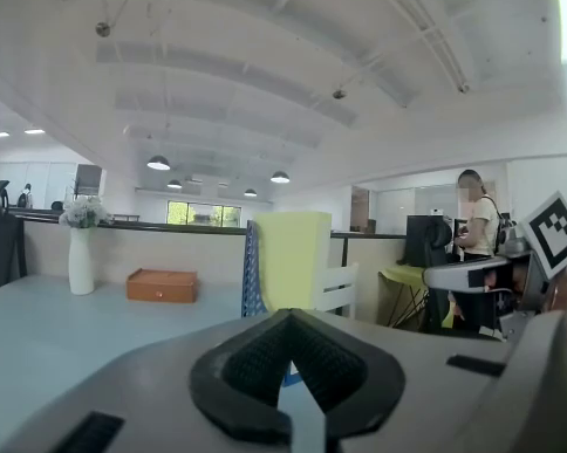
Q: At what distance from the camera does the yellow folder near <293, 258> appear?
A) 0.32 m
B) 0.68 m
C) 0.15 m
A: A
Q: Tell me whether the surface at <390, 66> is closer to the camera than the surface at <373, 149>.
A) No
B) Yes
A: B
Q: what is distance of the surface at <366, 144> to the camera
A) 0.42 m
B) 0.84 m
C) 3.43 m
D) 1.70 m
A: C
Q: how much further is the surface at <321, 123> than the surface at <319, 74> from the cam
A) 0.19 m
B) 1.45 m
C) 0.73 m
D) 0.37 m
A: B
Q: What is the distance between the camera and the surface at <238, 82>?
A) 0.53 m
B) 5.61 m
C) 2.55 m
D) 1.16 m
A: C
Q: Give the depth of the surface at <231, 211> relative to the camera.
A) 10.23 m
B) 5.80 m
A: B
